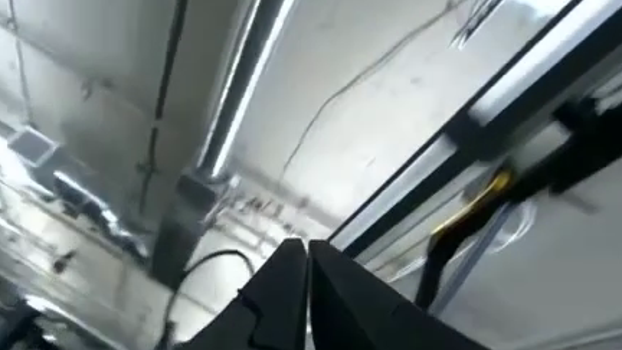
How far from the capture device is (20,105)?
11.479 feet

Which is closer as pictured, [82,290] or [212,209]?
[212,209]

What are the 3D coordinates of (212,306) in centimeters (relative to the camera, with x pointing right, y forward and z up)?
(-100.5, 464.5, -133.0)

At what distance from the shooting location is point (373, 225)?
2.117 m

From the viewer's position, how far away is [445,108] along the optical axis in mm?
2434

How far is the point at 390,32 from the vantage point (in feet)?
7.280

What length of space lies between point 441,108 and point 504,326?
1780 mm

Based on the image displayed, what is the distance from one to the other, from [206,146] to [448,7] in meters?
1.620

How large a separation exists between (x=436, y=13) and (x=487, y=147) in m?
0.759

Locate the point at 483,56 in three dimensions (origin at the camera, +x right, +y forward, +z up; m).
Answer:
(0.765, 2.174, 0.530)

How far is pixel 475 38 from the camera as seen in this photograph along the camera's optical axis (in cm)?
212.0

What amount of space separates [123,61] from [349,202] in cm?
172.8

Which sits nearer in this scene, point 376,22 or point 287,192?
point 376,22

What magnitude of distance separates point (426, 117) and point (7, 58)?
2.880 meters

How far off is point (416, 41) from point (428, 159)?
67.2 centimetres

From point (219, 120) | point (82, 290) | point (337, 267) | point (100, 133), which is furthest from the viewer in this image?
point (82, 290)

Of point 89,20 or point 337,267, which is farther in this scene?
point 89,20

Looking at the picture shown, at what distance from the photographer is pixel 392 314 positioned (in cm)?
7.0

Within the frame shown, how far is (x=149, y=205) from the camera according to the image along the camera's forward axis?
4.014 m

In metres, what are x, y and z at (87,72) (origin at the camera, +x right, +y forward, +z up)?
(-1.506, 2.997, 0.688)

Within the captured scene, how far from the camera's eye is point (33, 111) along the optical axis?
349.5 cm

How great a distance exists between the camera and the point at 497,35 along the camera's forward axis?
2.076m

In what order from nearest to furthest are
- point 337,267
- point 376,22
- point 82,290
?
point 337,267 < point 376,22 < point 82,290
